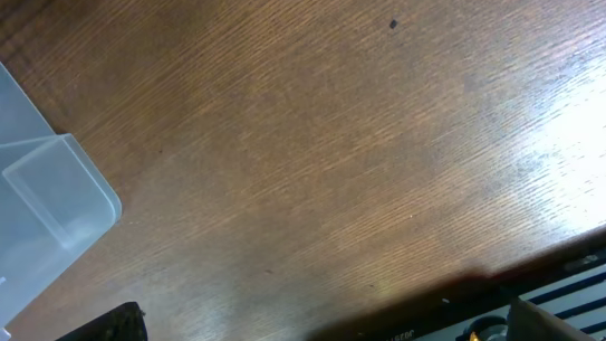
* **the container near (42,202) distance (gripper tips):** 30 cm
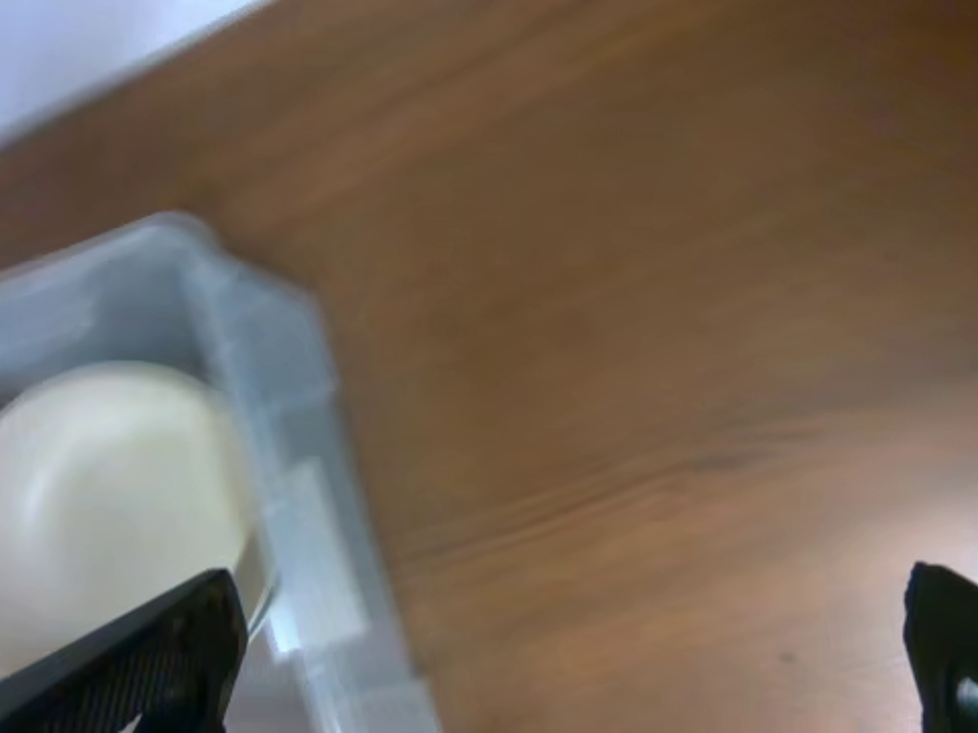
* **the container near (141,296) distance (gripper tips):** 39 cm
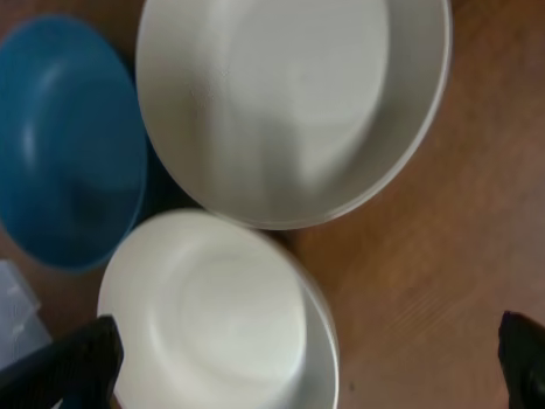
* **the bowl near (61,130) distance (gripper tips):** 36 cm
